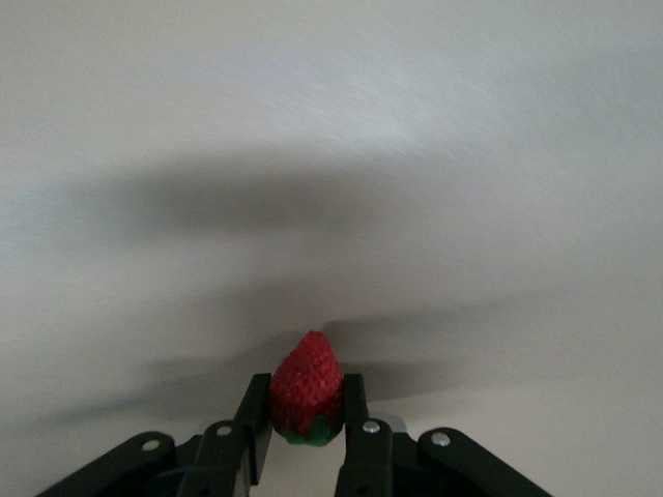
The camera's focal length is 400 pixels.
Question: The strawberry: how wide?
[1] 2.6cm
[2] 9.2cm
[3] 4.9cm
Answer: [1] 2.6cm

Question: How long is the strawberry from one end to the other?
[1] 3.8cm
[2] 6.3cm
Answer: [1] 3.8cm

